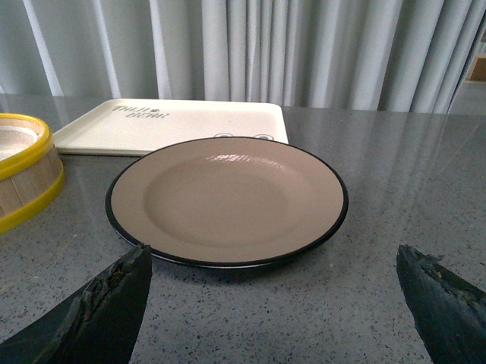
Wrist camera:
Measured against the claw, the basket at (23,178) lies left.
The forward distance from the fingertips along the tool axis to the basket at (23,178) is 19.1 cm.
